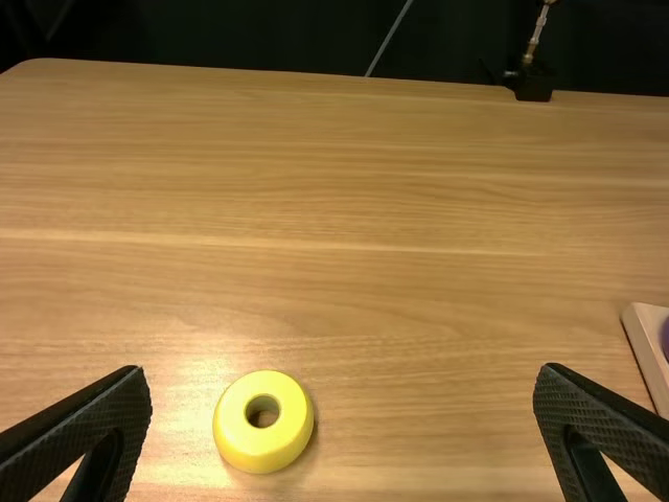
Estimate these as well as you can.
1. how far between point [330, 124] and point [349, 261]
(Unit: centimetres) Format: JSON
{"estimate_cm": 21.7}
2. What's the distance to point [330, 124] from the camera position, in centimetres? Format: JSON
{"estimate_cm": 45.7}
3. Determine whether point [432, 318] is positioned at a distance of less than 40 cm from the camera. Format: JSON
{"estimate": true}
